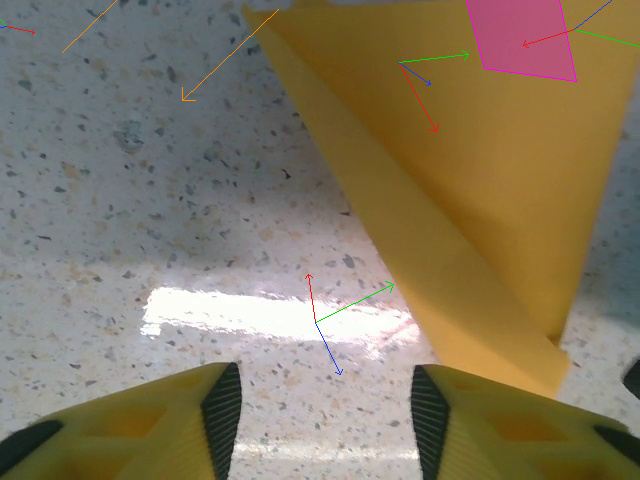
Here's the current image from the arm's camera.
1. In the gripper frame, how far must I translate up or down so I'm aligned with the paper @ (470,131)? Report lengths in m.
0.049 metres up
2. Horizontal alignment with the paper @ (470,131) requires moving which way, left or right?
right
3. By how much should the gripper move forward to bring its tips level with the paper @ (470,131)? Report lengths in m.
0.051 metres
